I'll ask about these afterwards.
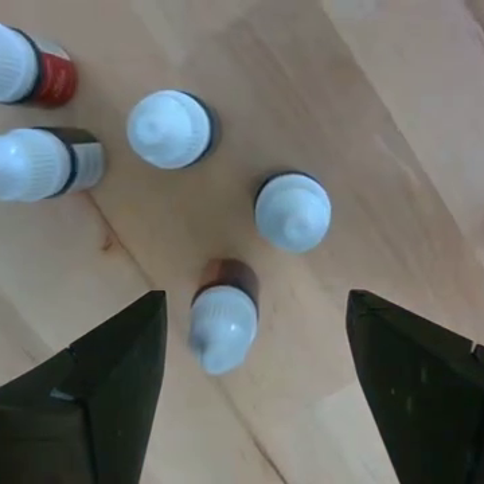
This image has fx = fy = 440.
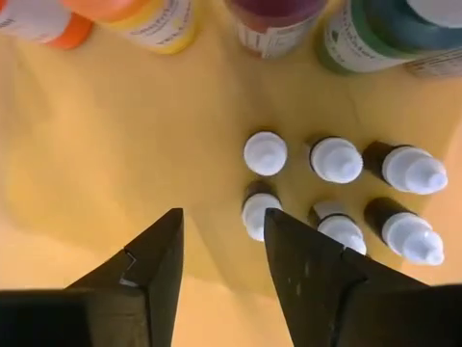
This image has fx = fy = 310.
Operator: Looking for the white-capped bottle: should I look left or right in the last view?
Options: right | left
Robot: right
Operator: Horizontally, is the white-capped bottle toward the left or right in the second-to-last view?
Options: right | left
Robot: left
